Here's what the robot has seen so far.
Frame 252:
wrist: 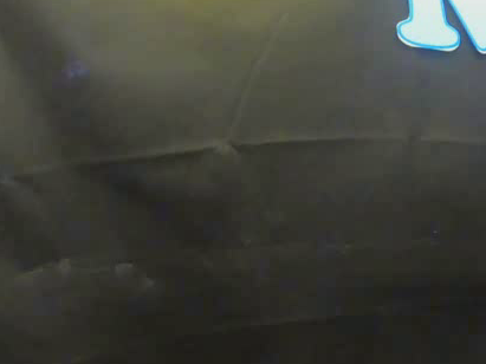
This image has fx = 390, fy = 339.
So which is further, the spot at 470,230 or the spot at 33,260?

The spot at 470,230.

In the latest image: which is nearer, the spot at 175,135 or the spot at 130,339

The spot at 175,135.

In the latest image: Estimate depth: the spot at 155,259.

61.0 cm.

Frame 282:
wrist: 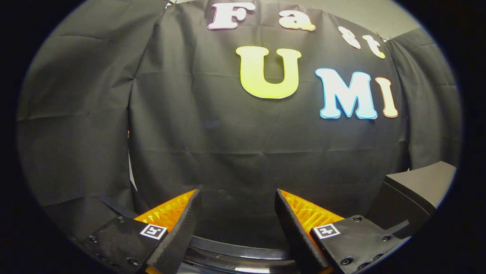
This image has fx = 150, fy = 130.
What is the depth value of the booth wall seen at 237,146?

66.7 cm.

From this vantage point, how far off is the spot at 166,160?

59.8 cm.

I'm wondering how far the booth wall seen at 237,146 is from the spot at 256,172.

15.8 cm.

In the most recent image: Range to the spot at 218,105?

65.2 cm.

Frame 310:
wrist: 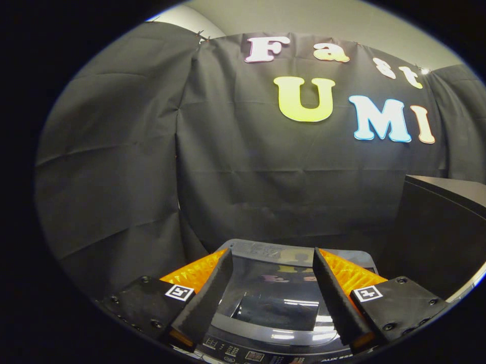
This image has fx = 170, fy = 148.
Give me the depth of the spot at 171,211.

70.6 cm.

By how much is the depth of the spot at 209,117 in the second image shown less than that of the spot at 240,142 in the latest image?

13.2 cm.

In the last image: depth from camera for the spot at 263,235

80.8 cm.

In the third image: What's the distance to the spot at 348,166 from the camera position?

70.2 cm.

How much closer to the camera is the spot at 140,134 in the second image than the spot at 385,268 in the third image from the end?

14.2 cm.

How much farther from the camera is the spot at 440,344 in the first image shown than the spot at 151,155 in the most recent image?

15.5 cm.

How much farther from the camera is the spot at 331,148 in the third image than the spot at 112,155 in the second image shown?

27.2 cm.

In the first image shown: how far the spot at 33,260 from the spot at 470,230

80.2 cm.

